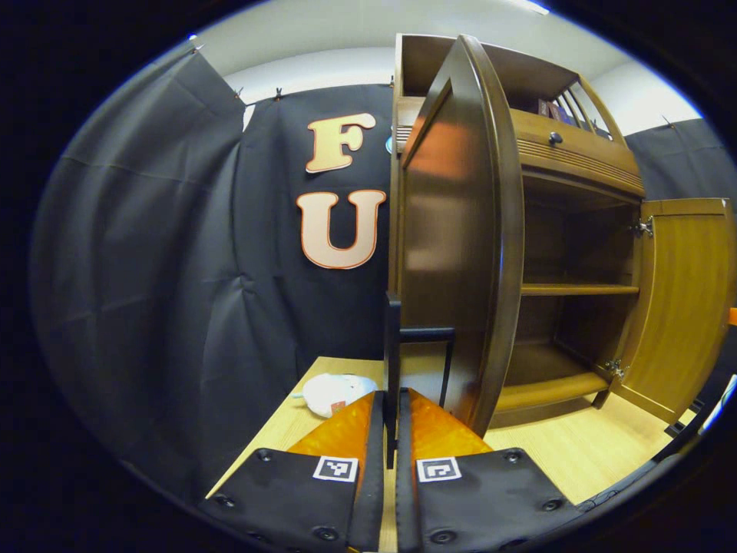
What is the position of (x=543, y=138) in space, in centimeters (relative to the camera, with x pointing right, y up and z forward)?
(30.3, 28.4, 28.6)

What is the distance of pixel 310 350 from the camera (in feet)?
3.187

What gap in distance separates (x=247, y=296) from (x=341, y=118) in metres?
0.910

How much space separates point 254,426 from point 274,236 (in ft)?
3.022

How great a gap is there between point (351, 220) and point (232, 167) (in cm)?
58.9

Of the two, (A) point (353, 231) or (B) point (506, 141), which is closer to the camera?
(B) point (506, 141)

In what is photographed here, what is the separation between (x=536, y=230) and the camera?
23.76 inches

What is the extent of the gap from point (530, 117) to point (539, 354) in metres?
0.726

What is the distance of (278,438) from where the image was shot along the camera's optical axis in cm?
41.0

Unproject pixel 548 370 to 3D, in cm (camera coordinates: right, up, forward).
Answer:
(48.7, -29.7, 49.4)

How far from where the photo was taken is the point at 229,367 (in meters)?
0.769

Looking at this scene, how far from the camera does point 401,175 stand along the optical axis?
0.347 m

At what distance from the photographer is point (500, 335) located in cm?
9.9

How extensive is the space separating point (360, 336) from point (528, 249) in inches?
27.14

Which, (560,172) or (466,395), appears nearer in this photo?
(466,395)

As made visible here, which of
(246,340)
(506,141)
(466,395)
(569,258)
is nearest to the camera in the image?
(506,141)

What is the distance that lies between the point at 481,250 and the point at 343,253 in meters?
0.784

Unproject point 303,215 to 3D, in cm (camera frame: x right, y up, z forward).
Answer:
(-25.0, 26.1, 88.6)

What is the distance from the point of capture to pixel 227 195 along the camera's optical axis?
0.811 metres

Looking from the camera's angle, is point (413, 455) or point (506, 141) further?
point (506, 141)

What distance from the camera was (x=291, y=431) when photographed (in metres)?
0.449

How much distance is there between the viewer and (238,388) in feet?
2.553

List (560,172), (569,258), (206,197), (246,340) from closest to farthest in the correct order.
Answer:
(560,172) < (569,258) < (206,197) < (246,340)
